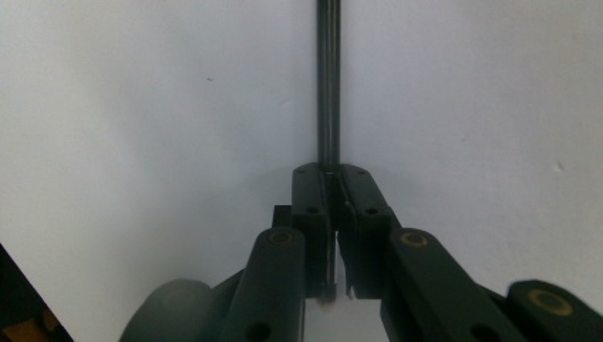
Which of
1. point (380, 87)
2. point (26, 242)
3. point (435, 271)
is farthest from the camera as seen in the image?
point (26, 242)

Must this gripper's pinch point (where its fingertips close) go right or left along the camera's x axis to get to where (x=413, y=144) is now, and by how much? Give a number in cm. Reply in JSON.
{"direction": "right", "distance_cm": 2.9}

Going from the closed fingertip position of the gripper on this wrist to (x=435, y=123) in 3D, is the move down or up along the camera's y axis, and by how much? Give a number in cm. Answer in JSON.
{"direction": "up", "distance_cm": 2.4}

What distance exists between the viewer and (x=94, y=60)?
4.08 inches

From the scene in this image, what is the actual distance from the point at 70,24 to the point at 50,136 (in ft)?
0.130

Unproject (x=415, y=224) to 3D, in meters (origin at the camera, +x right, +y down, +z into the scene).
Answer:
(0.042, 0.019, 0.111)

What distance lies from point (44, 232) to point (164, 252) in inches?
1.91

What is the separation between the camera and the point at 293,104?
10.3 centimetres

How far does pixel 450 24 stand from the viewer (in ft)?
0.311

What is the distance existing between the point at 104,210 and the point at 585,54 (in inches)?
6.76

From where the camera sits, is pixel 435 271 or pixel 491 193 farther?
pixel 491 193

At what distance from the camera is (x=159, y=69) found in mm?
103

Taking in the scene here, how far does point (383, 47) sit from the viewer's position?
0.320ft

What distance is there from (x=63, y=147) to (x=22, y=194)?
0.089 ft

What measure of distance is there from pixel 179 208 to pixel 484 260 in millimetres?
114

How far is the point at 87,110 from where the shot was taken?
108 millimetres

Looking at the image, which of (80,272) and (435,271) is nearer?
(435,271)

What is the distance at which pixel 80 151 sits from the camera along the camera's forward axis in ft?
0.366

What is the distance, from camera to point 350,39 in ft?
0.320

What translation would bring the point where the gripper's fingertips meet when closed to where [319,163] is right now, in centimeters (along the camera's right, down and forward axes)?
(-0.3, -1.1, -1.4)

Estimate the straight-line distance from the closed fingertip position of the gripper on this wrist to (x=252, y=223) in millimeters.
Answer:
29

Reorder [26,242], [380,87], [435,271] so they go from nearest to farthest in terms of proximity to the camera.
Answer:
[435,271]
[380,87]
[26,242]

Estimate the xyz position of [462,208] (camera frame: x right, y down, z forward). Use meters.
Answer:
(0.058, 0.013, 0.109)

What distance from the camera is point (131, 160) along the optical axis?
0.111 meters

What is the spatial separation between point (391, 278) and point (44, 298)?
0.144 metres

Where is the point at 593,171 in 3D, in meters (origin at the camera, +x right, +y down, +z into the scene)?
(0.099, 0.000, 0.103)

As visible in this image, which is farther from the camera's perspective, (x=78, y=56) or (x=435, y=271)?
(x=78, y=56)
